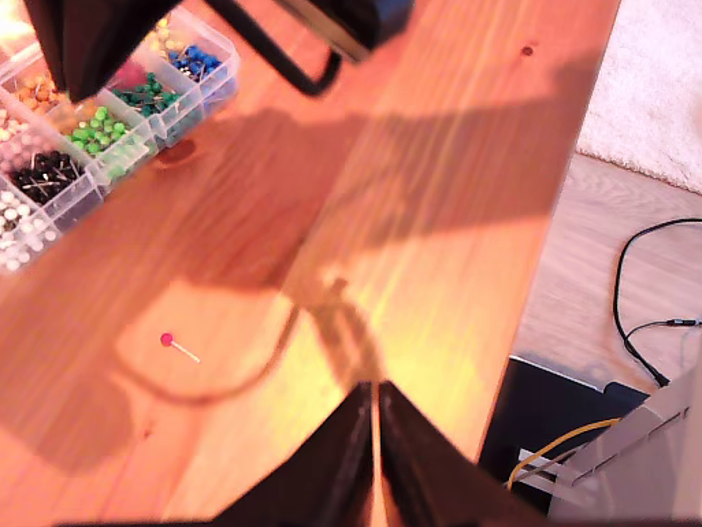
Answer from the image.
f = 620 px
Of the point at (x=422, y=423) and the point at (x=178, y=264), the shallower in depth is the point at (x=422, y=423).
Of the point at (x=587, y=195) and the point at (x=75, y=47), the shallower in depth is the point at (x=75, y=47).
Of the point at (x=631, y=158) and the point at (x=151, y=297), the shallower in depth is the point at (x=151, y=297).
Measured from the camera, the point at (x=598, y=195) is 118.8cm away.
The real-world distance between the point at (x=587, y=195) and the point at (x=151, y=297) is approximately 110.4cm.
